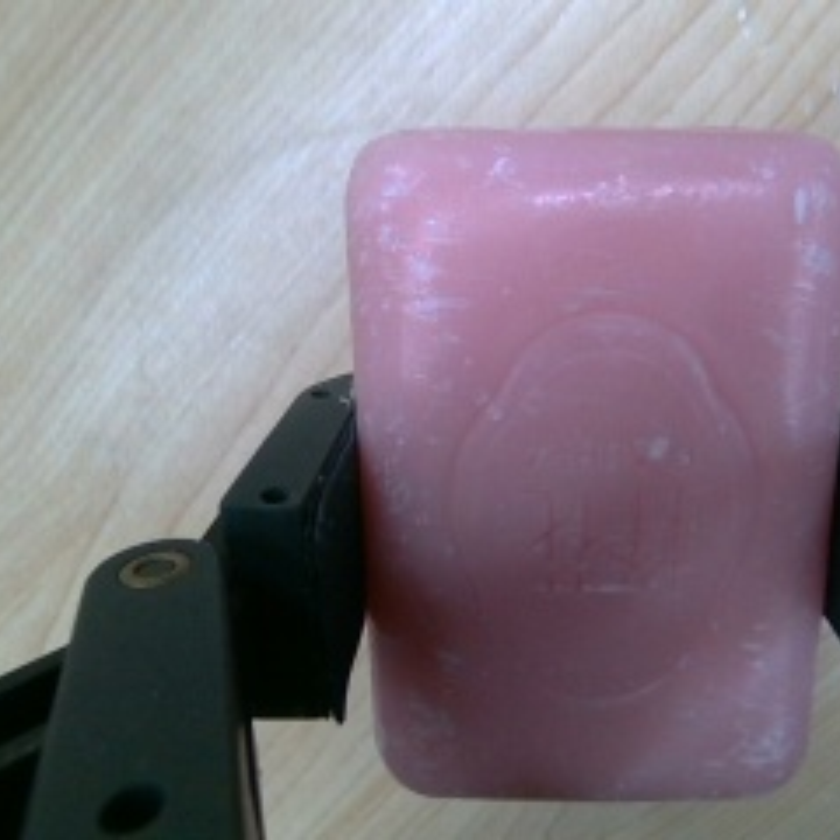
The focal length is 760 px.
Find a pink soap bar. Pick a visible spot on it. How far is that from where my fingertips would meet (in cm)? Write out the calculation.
Where the fingertips would meet: pixel (575, 433), depth ≈ 11.2 cm
Pink soap bar: pixel (603, 271), depth ≈ 7.3 cm
Forward = object depth - fingertip depth = 7.3 - 11.2 = -3.9 cm
Right of the fingertips ≈ -0.1 cm
Down from the fingertips ≈ -1.6 cm
Total distance = √(forward² + right² + down²) = √((-3.9)² + (-0.1)² + (-1.6)²) = 4.2 cm
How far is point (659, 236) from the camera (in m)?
0.07
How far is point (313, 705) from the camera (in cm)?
7.6
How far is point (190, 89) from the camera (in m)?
0.14
